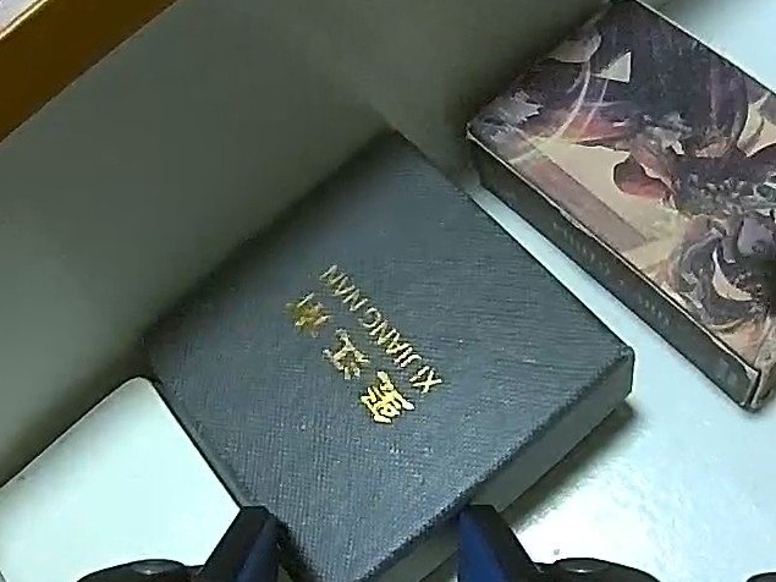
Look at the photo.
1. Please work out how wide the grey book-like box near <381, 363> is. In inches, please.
2.5
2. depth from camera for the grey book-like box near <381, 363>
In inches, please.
5.9
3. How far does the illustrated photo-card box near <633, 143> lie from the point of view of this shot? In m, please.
0.173
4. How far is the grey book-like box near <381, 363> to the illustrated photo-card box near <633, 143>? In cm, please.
6.8
